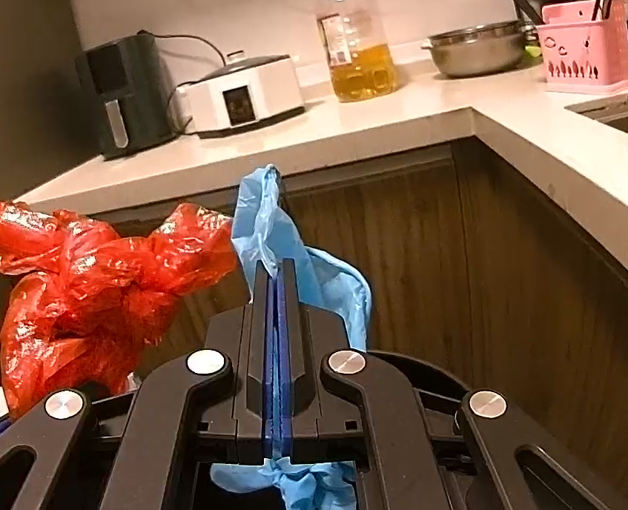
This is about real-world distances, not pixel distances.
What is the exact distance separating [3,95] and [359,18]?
0.87 metres

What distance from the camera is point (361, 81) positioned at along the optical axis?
971 mm

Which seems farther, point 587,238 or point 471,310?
point 471,310

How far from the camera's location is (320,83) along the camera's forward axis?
1.18 m

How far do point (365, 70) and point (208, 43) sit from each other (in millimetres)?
491

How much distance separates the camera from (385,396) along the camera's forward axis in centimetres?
7.7

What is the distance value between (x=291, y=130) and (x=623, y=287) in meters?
0.65

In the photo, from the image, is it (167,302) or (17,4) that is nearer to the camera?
(167,302)

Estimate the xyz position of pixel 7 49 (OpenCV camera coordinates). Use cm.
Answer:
(-75.5, -47.3, 83.6)

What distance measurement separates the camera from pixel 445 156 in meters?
0.71

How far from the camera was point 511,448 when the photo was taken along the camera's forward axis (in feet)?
0.21

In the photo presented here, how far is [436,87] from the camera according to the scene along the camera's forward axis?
92.0cm

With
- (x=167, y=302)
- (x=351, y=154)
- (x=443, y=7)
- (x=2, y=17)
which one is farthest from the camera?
(x=443, y=7)

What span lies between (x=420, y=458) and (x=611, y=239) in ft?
0.98

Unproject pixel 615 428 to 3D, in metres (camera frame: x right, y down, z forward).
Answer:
(0.290, 0.184, 0.344)

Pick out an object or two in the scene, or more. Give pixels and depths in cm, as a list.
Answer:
- steel pan (479, 51): 90.2 cm
- black air fryer (124, 95): 99.3 cm
- white cooker (242, 95): 91.1 cm
- large oil bottle (352, 38): 93.2 cm
- pink utensil caddy (587, 47): 51.7 cm

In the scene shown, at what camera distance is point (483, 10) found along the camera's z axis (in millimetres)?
1063

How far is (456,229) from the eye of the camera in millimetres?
770
